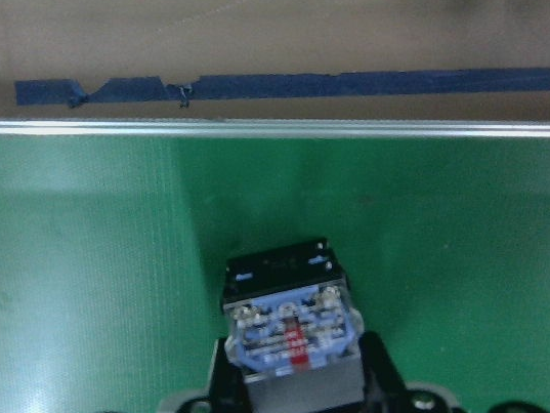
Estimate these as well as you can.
Range to the spot at (524, 59)? Give it in cm.
Answer: Around 21 centimetres.
What depth would a depth sensor at the camera report for the spot at (523, 195)? Give it in cm.
Answer: I'd estimate 15 centimetres.
Can you tell how far the spot at (422, 140) is from the camera? Give it in cm.
Answer: It's roughly 14 centimetres from the lens.
Quick one: the spot at (257, 317) or the spot at (393, 65), which is farther out from the camera?
Answer: The farther one is the spot at (393, 65).
If I drew a straight line from the spot at (523, 195) to the spot at (59, 71), how long would it be? Give it in cm.
Answer: It comes to 18 centimetres.
